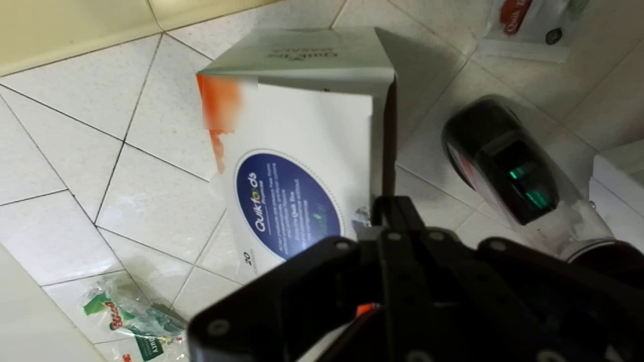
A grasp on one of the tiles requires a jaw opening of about 10.5 centimeters.
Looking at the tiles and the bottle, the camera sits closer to the bottle.
